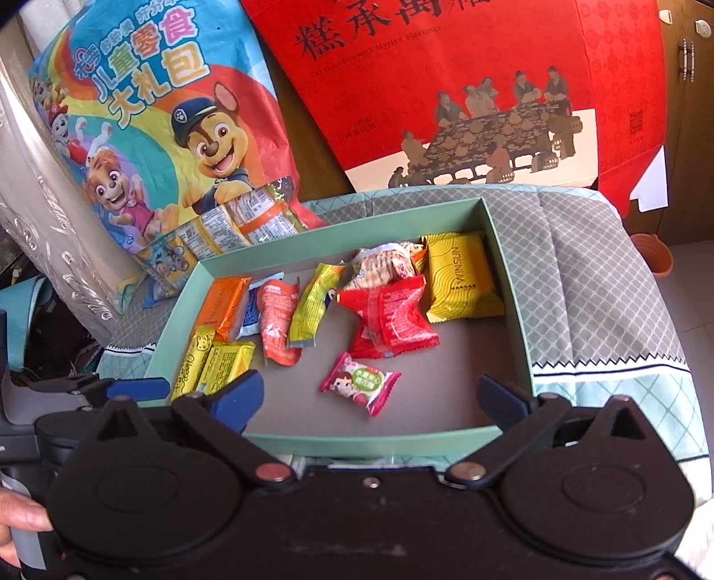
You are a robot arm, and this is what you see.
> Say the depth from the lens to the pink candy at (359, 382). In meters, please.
0.275
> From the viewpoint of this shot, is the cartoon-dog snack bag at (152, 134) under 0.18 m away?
no
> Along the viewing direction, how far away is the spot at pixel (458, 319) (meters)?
0.301
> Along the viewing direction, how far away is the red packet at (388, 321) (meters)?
0.278
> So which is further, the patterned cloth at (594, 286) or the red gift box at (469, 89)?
red gift box
